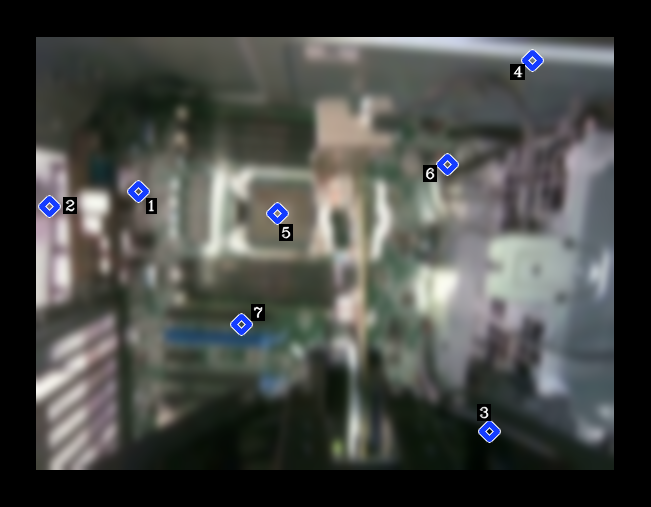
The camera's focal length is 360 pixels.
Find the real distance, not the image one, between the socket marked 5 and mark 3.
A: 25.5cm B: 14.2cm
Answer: A
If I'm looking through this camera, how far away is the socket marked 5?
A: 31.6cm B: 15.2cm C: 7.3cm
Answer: A
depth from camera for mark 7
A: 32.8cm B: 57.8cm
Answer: A
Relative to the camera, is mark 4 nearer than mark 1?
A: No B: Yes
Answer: B
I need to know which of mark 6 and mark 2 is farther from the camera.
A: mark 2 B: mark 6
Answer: B
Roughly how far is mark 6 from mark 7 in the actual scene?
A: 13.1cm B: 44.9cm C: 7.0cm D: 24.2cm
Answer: D
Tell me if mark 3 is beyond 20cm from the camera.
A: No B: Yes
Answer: A
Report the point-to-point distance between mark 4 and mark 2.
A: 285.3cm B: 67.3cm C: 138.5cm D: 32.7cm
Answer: D
